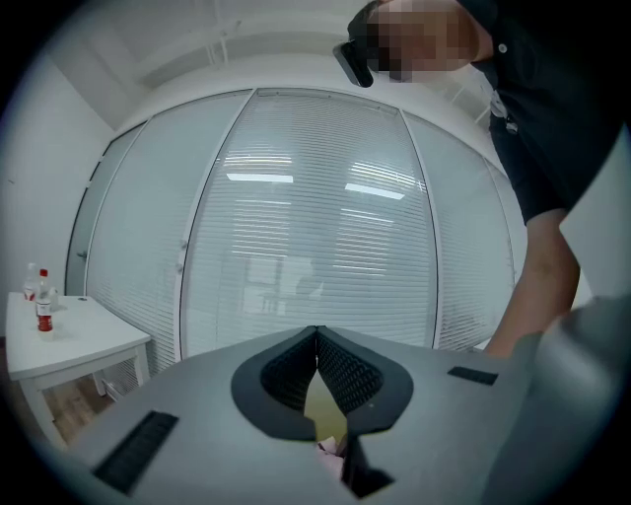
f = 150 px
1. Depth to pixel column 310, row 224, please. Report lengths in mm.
Depth: 563 mm.
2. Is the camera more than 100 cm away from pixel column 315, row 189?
No
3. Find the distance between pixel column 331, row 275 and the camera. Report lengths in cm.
Around 53.5 cm.
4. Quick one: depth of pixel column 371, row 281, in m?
That's 0.541 m.
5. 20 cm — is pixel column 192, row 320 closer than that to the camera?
No
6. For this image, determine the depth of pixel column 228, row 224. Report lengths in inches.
Around 21.3 in.
